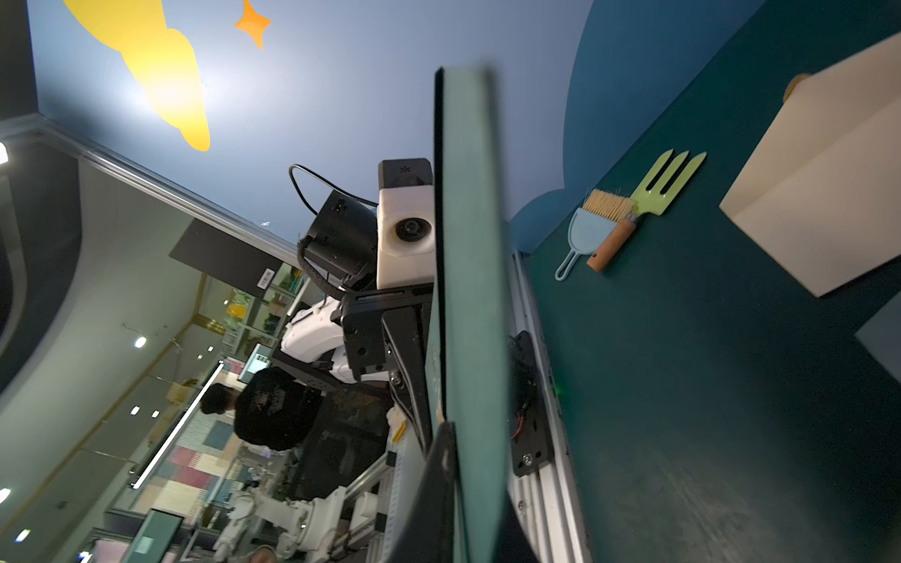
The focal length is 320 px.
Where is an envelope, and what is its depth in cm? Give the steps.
Position in the image: (812, 198)
Edges: (810, 77), (810, 291)
Apparent span = 291 - 77 = 214 px
Real span ≈ 18.3 cm
Distance from the camera = focal length × real span / apparent span = 320 × 18.3 / 214 = 27.4 cm
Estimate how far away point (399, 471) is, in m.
0.739
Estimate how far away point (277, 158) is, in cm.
62.3
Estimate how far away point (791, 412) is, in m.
0.237
